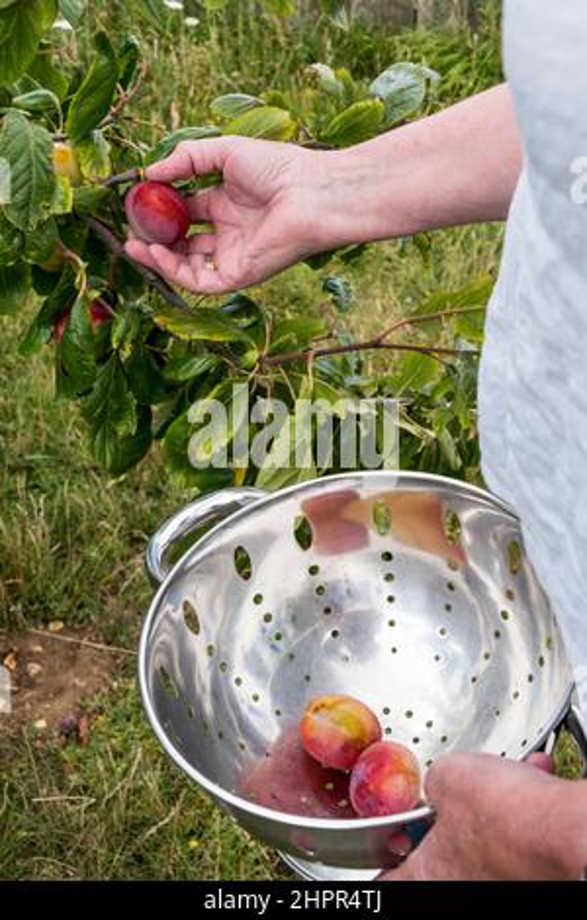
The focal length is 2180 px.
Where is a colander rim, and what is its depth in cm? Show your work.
Position in the image: (274, 811)
Edges: (227, 803), (419, 474)
Apparent span = √((419 − 227)² + (803 − 474)²) = 381 px
Physical span ≈ 19.9 cm
Distance = focal length × physical span / apparent span = 2180 × 19.9 / 381 = 113.9 cm
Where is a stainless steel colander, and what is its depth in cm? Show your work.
Position in the image: (347, 629)
Edges: (139, 664), (550, 613)
Apparent span = √((550 − 139)² + (664 − 613)²) = 414 px
Physical span ≈ 26.0 cm
Distance = focal length × physical span / apparent span = 2180 × 26.0 / 414 = 136.9 cm
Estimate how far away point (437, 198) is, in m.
1.343
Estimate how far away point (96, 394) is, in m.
1.458
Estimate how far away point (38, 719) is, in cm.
189.4
